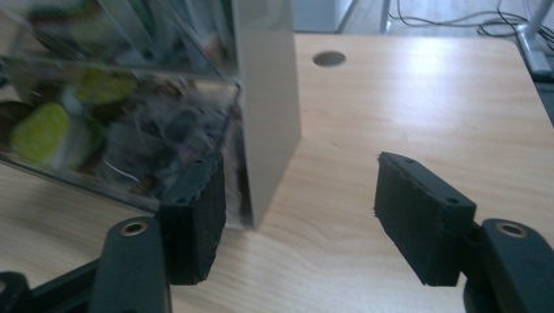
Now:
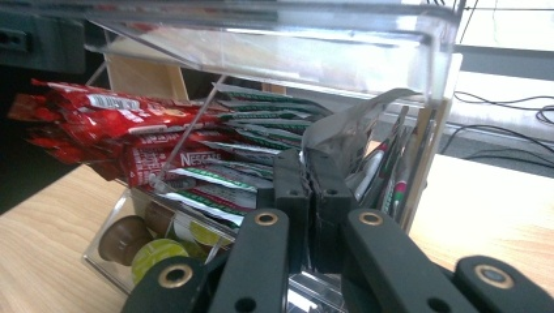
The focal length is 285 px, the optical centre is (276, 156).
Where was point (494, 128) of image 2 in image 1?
hidden
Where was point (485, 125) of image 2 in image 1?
hidden
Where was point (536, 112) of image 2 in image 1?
[477, 28]
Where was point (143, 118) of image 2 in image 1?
out of view
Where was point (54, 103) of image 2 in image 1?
out of view
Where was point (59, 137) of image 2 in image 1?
out of view
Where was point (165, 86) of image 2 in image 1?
out of view
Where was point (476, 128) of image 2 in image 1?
hidden
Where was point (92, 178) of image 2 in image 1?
out of view
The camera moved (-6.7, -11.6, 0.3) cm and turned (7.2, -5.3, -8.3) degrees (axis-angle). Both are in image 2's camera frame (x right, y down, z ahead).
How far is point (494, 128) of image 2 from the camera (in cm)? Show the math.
In image 1: hidden, so can't triangulate
Depth ≈ 159.3 cm
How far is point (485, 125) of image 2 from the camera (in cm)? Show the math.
In image 1: hidden, so can't triangulate
Depth ≈ 161.5 cm
